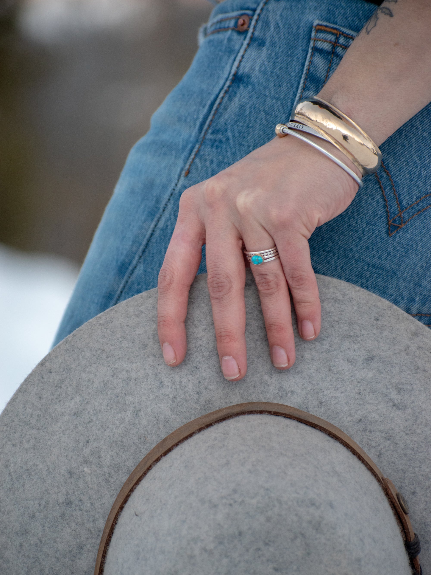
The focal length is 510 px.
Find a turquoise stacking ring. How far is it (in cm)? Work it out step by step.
Location: (262, 256)
Edge pixels: (247, 258), (278, 253)
Span in the image = √((278 − 247)² + (258 − 253)²) = 31 px
Physical span ≈ 1.9 cm
Distance = focal length × physical span ÷ span in the image = 510 × 1.9 ÷ 31 = 31.3 cm
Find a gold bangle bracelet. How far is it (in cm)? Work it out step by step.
Location: (339, 132)
Edge pixels: (300, 102), (379, 165)
Span in the image = √((379 − 300)² + (165 − 102)²) = 101 px
Physical span ≈ 6.1 cm
Distance = focal length × physical span ÷ span in the image = 510 × 6.1 ÷ 101 = 30.8 cm
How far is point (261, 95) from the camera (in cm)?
36.5
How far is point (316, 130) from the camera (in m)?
0.308
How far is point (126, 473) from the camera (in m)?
0.286
